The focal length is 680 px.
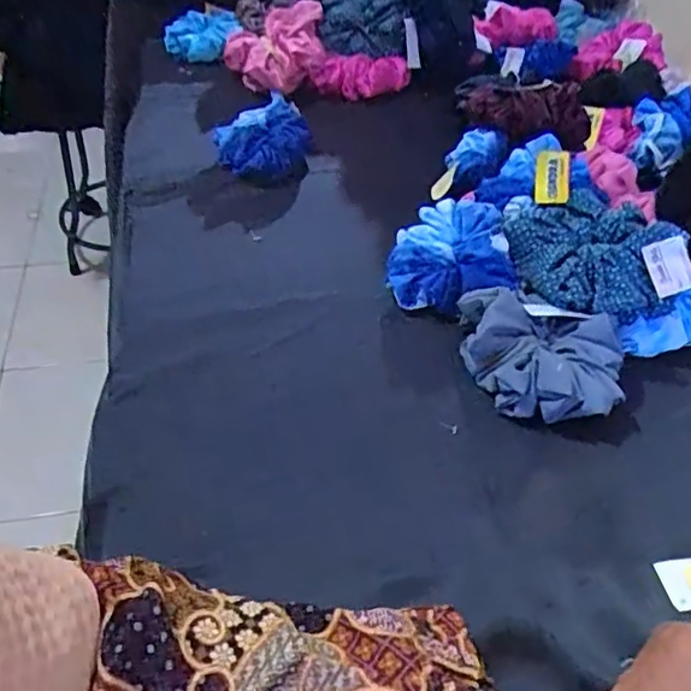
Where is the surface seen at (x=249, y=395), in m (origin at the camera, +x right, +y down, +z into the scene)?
(-0.073, 0.038, 0.513)

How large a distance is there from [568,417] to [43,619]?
34.7 centimetres

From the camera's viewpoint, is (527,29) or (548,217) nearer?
(548,217)

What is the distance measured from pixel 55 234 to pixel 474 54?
141.6 cm

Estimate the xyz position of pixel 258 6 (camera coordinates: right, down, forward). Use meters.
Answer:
(-0.127, -0.491, 0.979)

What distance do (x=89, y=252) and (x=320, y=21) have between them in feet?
3.343

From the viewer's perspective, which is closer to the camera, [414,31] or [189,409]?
[189,409]

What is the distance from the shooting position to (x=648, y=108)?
73.9cm

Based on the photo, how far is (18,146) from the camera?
6.498 feet

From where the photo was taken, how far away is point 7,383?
1.554 meters

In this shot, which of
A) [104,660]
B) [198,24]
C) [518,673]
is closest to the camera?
[104,660]

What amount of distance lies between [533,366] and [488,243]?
5.60 inches

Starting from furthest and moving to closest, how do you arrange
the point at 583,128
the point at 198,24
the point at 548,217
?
the point at 198,24, the point at 583,128, the point at 548,217

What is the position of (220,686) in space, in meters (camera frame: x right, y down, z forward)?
(-0.053, 0.144, 0.285)

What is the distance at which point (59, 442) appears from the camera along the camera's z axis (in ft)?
5.389

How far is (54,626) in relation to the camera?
0.893 ft

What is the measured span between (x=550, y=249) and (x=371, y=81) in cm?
47.6

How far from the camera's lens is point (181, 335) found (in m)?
0.546

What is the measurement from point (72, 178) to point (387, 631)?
1.693 metres

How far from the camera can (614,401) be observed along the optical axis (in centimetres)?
46.7

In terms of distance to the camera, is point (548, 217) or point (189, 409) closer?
point (189, 409)

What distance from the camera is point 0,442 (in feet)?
5.275

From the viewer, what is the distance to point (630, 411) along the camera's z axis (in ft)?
1.596
